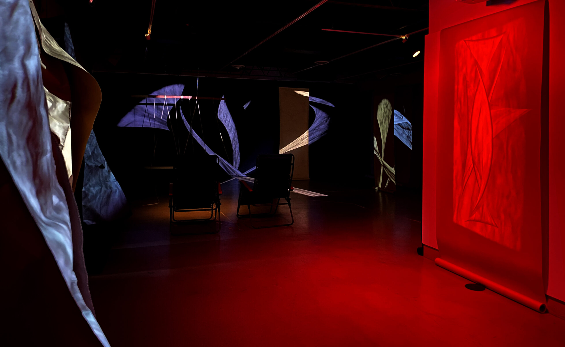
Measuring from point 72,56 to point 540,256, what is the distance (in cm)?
368

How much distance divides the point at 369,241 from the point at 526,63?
2.48 m

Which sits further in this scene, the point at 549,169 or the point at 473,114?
the point at 473,114

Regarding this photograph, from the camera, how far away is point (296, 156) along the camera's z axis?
10.8 m

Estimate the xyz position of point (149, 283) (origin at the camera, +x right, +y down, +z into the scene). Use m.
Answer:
(-1.10, 0.92, 3.21)

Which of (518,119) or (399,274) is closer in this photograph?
(518,119)

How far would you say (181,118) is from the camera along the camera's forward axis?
390 inches

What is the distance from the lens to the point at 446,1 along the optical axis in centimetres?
359

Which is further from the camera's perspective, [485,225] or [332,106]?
[332,106]

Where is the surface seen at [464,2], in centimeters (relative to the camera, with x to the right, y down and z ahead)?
(152, -143, 321)

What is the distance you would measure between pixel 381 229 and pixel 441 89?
2.14 m

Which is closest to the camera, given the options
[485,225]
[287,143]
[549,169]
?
[549,169]

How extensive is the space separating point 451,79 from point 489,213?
1.24m

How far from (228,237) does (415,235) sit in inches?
91.1

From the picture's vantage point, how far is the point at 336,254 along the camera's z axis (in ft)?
13.1

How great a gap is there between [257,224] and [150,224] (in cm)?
148

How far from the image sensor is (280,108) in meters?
10.6

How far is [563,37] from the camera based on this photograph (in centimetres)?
250

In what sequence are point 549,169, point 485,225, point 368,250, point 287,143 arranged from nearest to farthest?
point 549,169
point 485,225
point 368,250
point 287,143

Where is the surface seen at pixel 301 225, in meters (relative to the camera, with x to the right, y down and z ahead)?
(0.26, 0.73, 5.34)

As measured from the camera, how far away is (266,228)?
520 centimetres

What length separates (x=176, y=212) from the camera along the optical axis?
620 centimetres

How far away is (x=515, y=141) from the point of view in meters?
2.84
